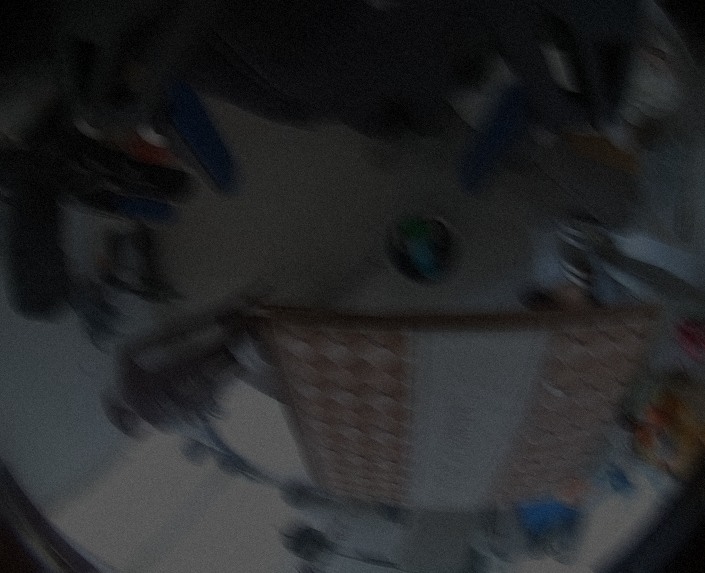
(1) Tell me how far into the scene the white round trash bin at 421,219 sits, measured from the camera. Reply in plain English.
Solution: Depth: 0.867 metres.
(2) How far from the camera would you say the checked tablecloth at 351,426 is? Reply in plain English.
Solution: I'd say 0.548 metres.
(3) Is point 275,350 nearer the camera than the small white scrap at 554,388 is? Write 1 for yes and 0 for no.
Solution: 0
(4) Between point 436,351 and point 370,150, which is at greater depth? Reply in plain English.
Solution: I think point 370,150.
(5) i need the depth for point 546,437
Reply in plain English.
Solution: Estimated at 0.388 metres.
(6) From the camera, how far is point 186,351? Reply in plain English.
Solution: Somewhere near 1.959 metres.
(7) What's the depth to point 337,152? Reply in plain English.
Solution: Roughly 1.101 metres.
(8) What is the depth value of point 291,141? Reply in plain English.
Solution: 1.147 metres.
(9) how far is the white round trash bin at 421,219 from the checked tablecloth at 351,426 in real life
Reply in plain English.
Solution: Around 0.663 metres, point to point.
